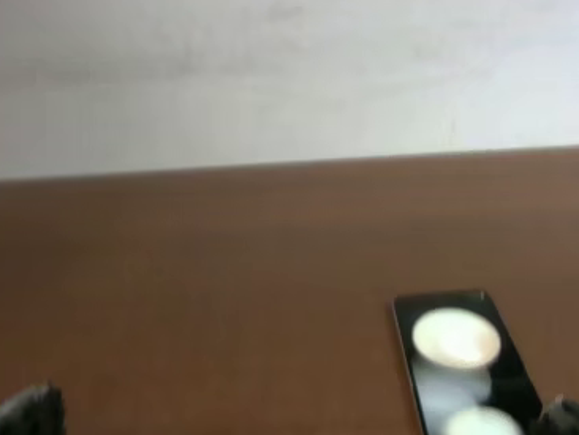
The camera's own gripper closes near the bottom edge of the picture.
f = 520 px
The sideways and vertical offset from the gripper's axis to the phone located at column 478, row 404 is 3.8 inches right and 5.5 inches down.
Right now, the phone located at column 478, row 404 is 8.9 inches from the gripper tips.
